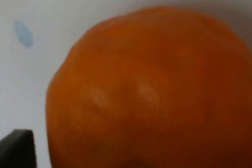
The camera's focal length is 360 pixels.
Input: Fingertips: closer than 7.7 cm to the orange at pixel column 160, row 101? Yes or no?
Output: Yes
